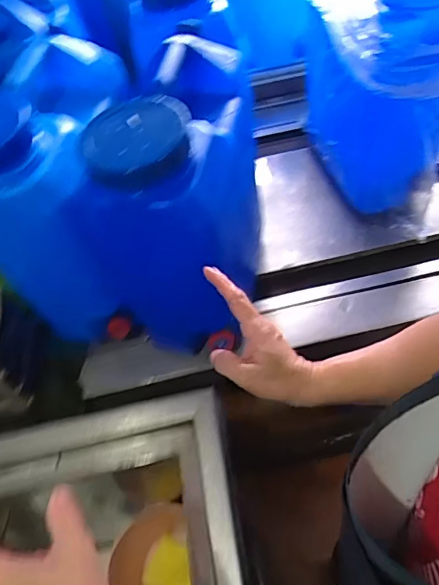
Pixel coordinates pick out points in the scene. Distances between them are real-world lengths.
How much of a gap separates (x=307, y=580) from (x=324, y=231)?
124.2 cm

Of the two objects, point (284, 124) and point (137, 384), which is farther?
point (284, 124)

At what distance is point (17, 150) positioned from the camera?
0.527 metres

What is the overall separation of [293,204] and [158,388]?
0.461 metres

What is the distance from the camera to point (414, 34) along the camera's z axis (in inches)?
24.95

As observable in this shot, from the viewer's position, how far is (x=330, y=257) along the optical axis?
91.6 cm

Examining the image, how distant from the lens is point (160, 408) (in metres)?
0.532

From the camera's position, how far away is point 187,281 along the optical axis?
0.668 meters

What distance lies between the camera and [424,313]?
81.9 centimetres

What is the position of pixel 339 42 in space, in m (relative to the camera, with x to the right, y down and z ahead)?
(0.188, -0.392, 0.725)

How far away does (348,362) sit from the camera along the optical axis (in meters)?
0.471

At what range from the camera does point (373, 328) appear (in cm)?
81.8

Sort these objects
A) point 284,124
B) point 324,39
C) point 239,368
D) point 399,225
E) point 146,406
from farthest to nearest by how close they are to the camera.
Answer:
point 284,124
point 399,225
point 324,39
point 146,406
point 239,368

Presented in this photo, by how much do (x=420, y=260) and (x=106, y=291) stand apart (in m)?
0.565

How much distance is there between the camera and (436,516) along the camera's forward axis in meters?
0.260

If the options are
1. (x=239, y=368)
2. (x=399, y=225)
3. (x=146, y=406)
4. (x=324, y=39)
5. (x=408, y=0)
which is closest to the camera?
(x=239, y=368)

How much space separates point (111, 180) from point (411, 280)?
1.947ft

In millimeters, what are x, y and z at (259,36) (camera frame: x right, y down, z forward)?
(108, -693, 1271)

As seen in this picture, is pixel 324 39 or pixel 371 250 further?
pixel 371 250

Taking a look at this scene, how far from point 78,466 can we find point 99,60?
0.556 meters

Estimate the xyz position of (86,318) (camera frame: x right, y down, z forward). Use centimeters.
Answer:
(-21.3, 4.2, 78.9)

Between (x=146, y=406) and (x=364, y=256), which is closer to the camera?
(x=146, y=406)

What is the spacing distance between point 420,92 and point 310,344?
1.453 ft
